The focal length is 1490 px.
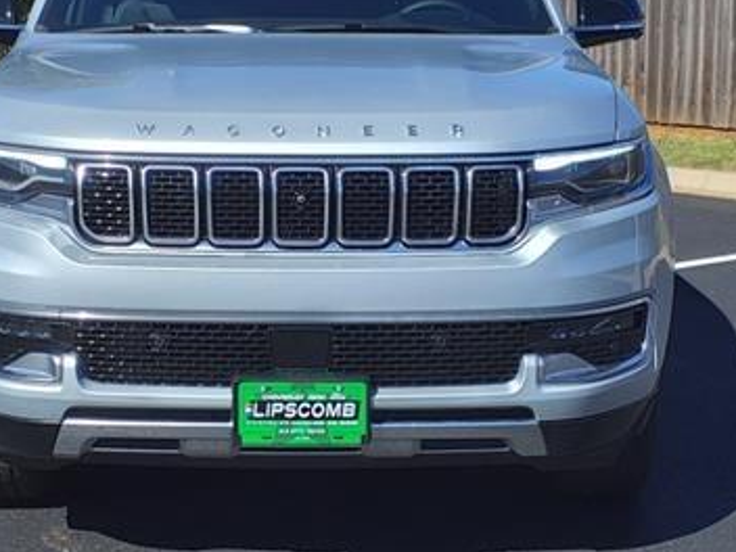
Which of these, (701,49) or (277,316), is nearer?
(277,316)

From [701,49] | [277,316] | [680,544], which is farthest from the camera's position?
[701,49]

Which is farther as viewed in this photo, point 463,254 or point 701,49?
point 701,49

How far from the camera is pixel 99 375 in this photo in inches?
140

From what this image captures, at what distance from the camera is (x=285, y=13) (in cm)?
484

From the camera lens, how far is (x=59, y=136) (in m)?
3.56

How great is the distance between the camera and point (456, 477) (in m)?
4.76

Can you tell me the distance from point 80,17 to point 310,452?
198 cm

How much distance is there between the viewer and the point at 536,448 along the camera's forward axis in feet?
12.1

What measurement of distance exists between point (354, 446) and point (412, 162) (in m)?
0.70

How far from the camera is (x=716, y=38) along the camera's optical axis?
14538 millimetres

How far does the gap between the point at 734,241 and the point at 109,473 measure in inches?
226

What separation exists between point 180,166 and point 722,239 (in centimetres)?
660

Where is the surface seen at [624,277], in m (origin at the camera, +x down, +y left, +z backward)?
(0.00, -0.62, -3.65)

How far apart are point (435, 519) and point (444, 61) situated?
1356 millimetres

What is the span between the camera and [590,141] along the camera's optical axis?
3.69 m

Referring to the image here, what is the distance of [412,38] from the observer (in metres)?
4.57

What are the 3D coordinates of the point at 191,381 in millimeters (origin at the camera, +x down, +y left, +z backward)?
(253, 424, -3551)

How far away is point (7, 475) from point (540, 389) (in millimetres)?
1620

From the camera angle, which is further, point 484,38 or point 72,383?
point 484,38

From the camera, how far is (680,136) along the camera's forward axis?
47.8ft

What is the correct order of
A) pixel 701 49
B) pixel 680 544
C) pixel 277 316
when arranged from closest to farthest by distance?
1. pixel 277 316
2. pixel 680 544
3. pixel 701 49

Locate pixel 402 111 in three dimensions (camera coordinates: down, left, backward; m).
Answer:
(-0.40, -0.08, -3.63)
